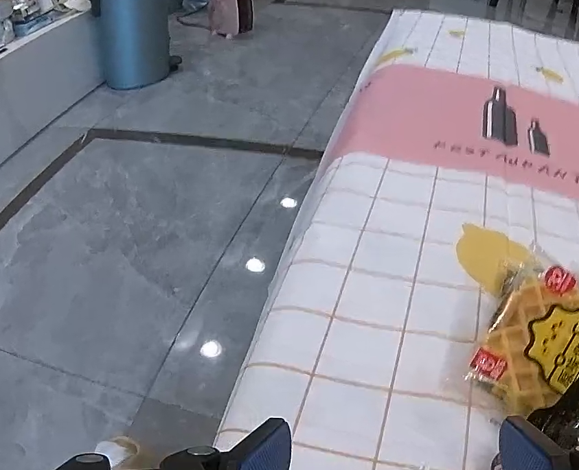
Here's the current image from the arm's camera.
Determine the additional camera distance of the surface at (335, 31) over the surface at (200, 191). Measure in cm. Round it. 90
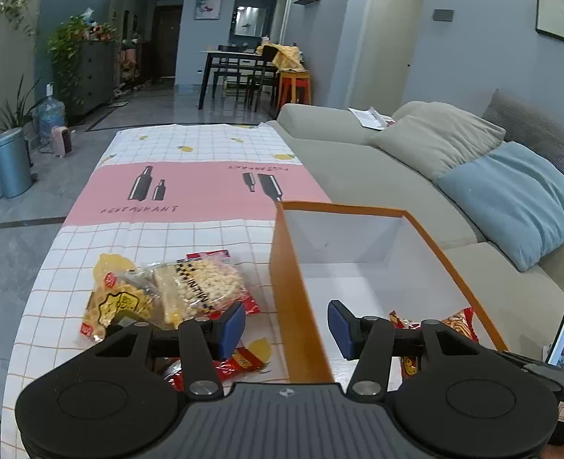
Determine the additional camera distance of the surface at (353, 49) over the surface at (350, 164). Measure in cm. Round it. 121
